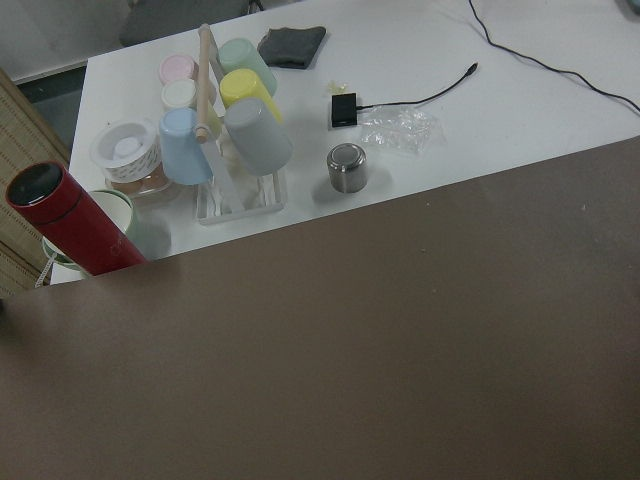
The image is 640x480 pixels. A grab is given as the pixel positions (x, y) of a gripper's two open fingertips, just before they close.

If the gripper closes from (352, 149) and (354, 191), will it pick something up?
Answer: Yes

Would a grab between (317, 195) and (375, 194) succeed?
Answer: No

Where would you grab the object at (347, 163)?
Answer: [[322, 174], [373, 166]]

